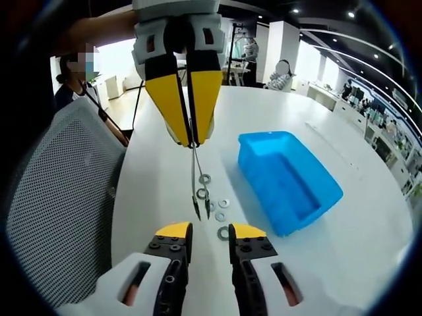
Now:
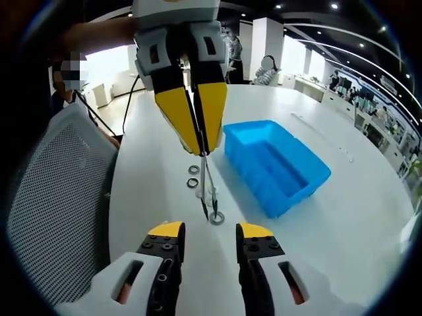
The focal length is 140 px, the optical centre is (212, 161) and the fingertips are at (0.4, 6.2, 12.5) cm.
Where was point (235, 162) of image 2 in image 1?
[249, 174]
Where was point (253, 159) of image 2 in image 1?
[267, 173]
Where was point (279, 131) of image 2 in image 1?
[294, 144]
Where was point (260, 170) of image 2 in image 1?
[273, 185]
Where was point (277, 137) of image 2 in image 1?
[292, 149]
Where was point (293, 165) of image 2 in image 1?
[307, 182]
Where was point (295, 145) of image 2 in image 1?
[309, 160]
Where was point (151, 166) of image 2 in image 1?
[160, 169]
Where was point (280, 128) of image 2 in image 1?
[296, 140]
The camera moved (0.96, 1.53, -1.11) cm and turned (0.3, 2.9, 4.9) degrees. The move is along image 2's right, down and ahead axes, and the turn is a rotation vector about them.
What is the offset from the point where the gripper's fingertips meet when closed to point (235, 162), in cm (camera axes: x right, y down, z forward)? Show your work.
Same point in image 1: (249, 174)
Lens distortion: small
Without the rotation = (249, 174) rotated by (-0.3, -2.9, -4.9) degrees = (243, 172)
Shift in y = 172 - 162 = 10 px
Pixels from centre = 172 - 161 = 11 px
Depth = (focal length * move down - pixels from centre * move ahead) / shift = (140 * 1.53 - 11 * (-1.11)) / 10 = (214.2 - (-12.21)) / 10 = 226.41 / 10 = 22.6 cm
Right of the camera ~ 3.9 cm
Down from the camera ~ 0.2 cm
From the fingertips = (right, down, depth) - fingertips = (3.9, 0.2, 22.6) - (0.4, 6.2, 12.5) = (3.5, -6.0, 10.1) cm
Between the fingers? no
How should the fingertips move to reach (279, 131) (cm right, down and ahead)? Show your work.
Same point in image 1: (294, 144)
Lens distortion: too large to triangulate
Depth ~ 25.4 cm
Right of the camera ~ 13.6 cm
Down from the camera ~ -5.9 cm
From the fingertips = (right, down, depth) - fingertips = (13.6, -5.9, 25.4) - (0.4, 6.2, 12.5) = (13.2, -12.1, 12.9) cm
Between the fingers? no
